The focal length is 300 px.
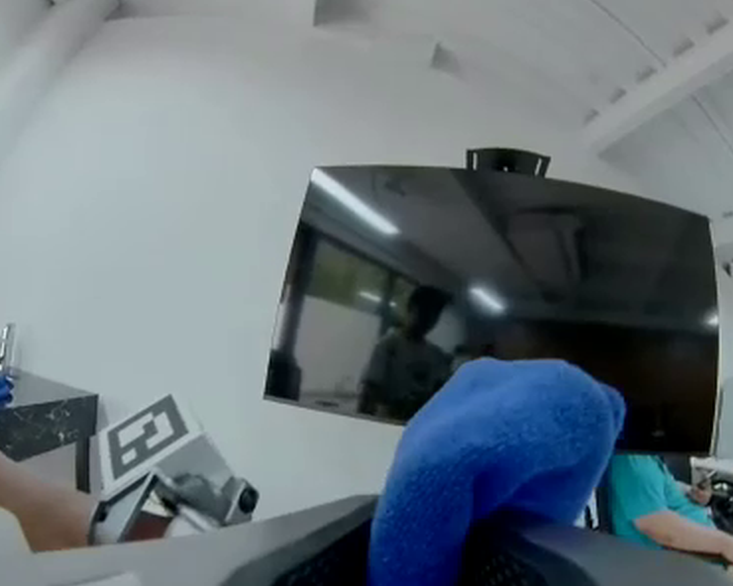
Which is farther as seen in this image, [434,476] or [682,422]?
[682,422]

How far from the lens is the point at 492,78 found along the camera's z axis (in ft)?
5.345

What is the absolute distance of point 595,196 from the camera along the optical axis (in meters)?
0.681

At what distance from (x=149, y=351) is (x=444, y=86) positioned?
1.963 m

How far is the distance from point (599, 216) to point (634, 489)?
84.8 centimetres

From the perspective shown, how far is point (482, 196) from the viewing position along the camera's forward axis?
0.763 meters

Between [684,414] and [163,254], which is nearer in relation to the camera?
[684,414]

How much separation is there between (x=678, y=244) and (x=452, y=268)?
26.12 inches

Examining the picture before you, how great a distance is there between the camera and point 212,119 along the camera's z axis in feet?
4.388

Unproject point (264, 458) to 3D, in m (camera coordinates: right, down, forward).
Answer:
(-0.408, 0.608, 1.016)

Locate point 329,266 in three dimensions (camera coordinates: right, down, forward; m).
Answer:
(-0.098, -0.072, 0.819)

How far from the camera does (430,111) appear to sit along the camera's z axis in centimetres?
151.5

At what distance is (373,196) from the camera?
849 mm

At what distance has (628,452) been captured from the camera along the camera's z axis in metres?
0.479

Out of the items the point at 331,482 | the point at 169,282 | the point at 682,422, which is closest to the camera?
the point at 682,422

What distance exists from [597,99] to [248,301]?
229.9 cm

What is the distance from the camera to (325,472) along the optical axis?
1.012m

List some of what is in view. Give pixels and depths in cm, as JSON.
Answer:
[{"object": "blue cloth", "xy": [476, 448], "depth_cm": 6.6}]
